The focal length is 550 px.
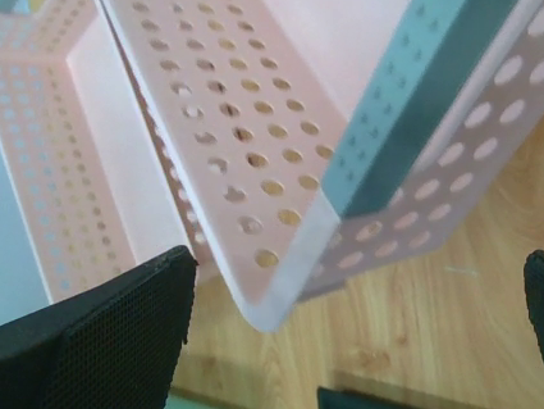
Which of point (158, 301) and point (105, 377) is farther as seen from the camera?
point (158, 301)

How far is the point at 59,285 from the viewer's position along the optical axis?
1.638ft

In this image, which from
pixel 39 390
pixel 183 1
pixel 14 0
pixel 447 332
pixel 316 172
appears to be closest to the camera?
pixel 39 390

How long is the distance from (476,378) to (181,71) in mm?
232

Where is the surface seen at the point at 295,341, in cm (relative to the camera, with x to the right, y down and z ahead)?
(1.8, 10.1, 41.3)

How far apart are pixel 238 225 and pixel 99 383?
91mm

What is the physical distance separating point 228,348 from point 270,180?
294 mm

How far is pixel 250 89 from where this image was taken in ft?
0.813

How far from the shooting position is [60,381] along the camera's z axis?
92 millimetres

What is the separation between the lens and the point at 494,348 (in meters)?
0.297

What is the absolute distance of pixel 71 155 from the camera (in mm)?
551

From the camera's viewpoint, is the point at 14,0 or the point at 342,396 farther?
the point at 14,0

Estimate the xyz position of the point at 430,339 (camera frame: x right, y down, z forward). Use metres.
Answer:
(0.096, 0.082, 0.327)

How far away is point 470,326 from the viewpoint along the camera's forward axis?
30.6cm

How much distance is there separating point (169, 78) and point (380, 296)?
19.4 centimetres

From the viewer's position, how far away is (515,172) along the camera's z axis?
274 millimetres

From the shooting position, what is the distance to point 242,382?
0.466 metres

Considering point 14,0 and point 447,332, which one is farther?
point 14,0

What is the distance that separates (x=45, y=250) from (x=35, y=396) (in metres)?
0.447

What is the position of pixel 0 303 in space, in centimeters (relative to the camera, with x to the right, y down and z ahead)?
(-27.5, 10.1, 61.8)

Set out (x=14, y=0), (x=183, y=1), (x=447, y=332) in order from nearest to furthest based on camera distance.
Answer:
(x=183, y=1) → (x=447, y=332) → (x=14, y=0)

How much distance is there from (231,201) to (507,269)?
0.170 metres

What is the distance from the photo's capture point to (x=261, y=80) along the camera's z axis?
0.817ft
